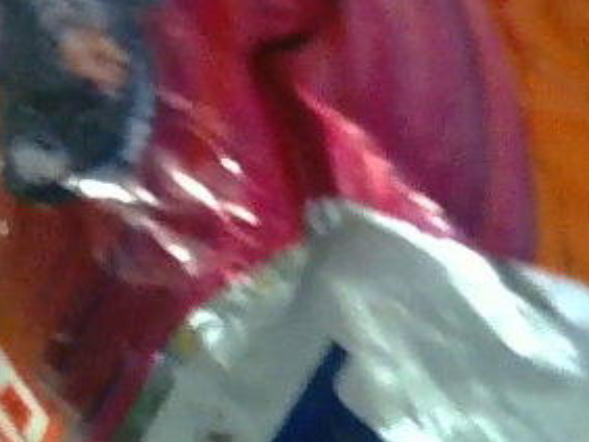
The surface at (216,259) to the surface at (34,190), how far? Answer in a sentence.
Measured in 3D, the distance from the surface at (216,259) to the surface at (34,190) is 16 millimeters.

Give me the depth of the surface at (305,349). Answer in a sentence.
Looking through the camera, the surface at (305,349) is about 59 millimeters away.

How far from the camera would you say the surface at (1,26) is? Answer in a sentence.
The distance between the lens and the surface at (1,26) is 61 millimeters.

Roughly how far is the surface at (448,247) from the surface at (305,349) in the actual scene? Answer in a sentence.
Measured point to point, the surface at (448,247) and the surface at (305,349) are 12 millimeters apart.

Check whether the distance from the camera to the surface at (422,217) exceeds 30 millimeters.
yes

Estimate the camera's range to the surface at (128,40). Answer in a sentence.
The distance from the camera to the surface at (128,40) is 58 millimeters.

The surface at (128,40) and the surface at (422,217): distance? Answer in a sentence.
Taking depth into account, the surface at (128,40) and the surface at (422,217) are 24 millimeters apart.

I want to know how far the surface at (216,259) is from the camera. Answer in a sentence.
The scene depth at the surface at (216,259) is 59 millimeters.

